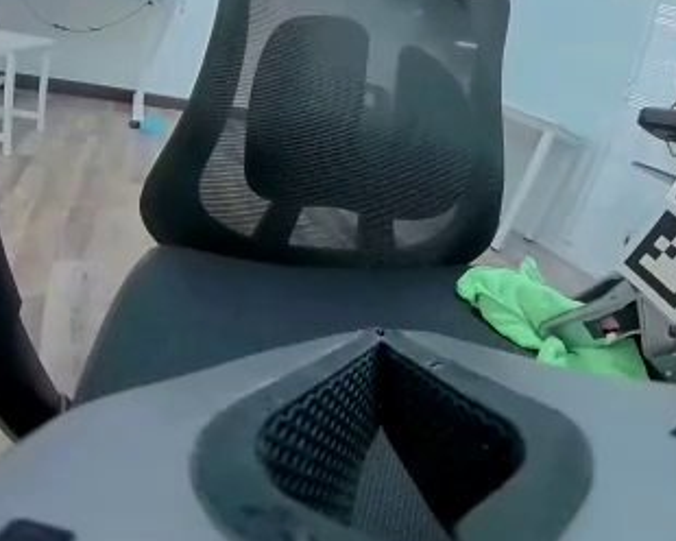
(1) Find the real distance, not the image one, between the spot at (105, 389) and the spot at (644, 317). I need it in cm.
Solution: Approx. 34.7 centimetres.
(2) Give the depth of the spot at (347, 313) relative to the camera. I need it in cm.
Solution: Approx. 31.8 centimetres.
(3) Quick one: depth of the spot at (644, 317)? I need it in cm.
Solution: Approx. 19.4 centimetres.
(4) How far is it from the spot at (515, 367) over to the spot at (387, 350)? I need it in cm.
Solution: Approx. 3.9 centimetres.
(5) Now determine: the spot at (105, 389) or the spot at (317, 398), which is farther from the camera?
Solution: The spot at (105, 389).
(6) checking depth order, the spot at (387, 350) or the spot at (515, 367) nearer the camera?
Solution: The spot at (515, 367).
